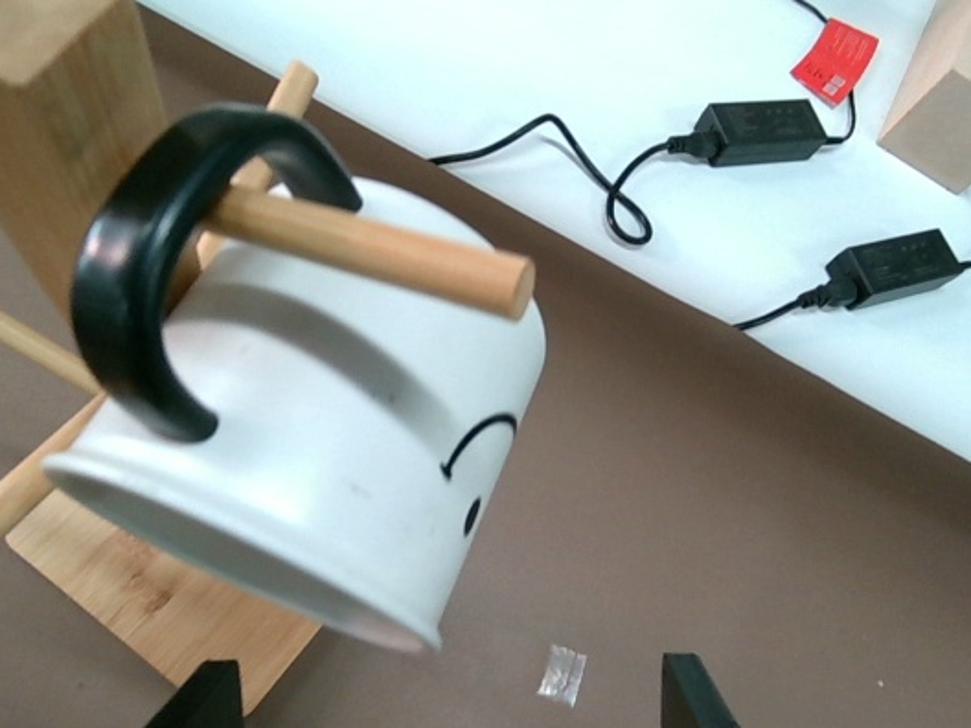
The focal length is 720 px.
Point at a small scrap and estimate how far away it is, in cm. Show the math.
Pixel: (563, 675)
Endpoints: (555, 700), (571, 649)
Size in pixels = sqrt((571 - 555)**2 + (700 - 649)**2) = 53 px
Actual size ~ 3.0 cm
Distance = focal length * actual size / size in pixels = 720 * 3.0 / 53 = 40.8 cm
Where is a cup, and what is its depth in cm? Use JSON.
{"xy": [311, 451], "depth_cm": 13.3}
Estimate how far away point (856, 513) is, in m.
0.504
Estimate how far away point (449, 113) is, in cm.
56.3
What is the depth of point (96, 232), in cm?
10.8
